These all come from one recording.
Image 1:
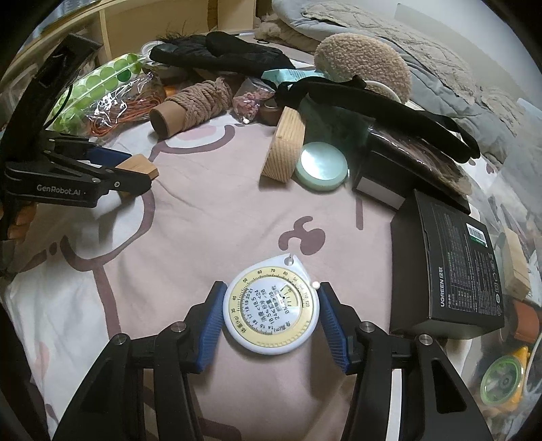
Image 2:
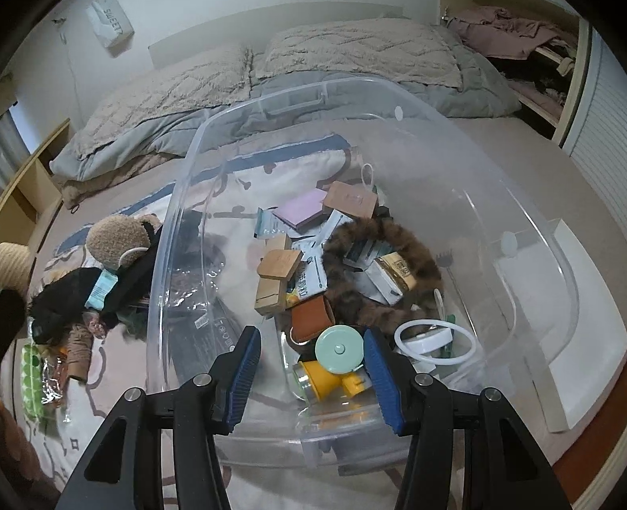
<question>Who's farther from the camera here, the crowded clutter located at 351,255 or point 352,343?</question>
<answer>The crowded clutter located at 351,255.</answer>
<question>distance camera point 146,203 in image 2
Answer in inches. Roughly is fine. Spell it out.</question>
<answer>Twenty inches.</answer>
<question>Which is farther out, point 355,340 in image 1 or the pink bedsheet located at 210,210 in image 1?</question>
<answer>The pink bedsheet located at 210,210 in image 1.</answer>
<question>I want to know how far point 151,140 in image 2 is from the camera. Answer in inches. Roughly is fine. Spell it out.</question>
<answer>Twenty-three inches.</answer>
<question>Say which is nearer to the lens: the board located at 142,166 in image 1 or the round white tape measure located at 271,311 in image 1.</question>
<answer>The round white tape measure.</answer>
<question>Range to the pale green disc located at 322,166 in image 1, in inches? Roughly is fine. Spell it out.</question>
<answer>Seven inches.</answer>
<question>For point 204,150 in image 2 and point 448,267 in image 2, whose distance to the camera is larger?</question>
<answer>Point 448,267 in image 2.</answer>
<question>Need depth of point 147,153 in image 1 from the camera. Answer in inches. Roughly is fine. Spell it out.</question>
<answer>Seven inches.</answer>
